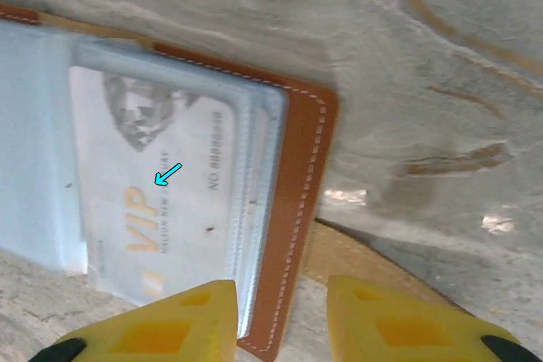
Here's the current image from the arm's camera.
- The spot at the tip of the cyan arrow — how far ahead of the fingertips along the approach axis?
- The approach depth from the fingertips to the spot at the tip of the cyan arrow is about 3.6 cm.
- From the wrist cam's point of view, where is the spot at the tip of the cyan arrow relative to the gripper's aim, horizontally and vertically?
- For the TCP to aim directly at the spot at the tip of the cyan arrow, the required in-plane correction is 3.9 cm to the left and 1.0 cm up.
